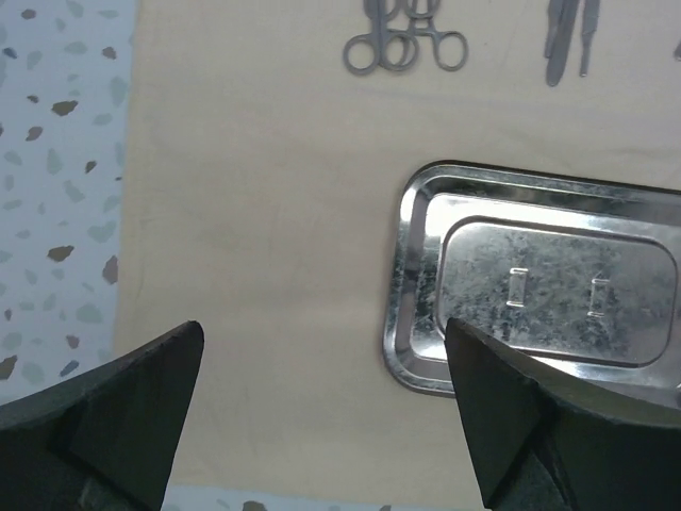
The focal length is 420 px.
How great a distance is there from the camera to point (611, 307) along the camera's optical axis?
0.971 ft

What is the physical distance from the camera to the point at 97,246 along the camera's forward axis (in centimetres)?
30.1

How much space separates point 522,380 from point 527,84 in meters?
0.274

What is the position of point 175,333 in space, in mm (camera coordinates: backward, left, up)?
(-128, 54, -23)

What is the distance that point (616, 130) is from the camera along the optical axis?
11.70 inches

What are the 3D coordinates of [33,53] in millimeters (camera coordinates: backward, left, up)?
(-303, 232, 151)

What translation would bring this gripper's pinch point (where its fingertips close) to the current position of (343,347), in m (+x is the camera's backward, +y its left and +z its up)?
(-0.151, -0.005, -0.039)

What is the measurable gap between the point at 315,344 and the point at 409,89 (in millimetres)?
195

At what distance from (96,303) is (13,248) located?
7.4 cm

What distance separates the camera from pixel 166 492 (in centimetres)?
30.0

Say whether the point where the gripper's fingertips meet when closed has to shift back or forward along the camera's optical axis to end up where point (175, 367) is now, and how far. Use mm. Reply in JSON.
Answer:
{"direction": "back", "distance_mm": 26}

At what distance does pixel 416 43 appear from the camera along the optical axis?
0.298 meters

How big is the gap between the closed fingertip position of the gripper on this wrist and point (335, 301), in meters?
0.151

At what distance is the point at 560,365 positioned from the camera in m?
0.297

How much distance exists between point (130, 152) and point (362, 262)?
18.7cm

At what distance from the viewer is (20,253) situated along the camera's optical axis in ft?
0.988

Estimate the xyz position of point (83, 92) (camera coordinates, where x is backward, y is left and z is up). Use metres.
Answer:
(-0.302, 0.194, 0.123)

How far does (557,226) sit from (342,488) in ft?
0.802

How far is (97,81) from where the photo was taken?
30.1cm

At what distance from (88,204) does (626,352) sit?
40.5cm

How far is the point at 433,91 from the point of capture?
298 millimetres

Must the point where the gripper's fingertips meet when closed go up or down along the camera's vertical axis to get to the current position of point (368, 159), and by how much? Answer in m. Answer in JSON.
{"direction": "up", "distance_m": 0.096}
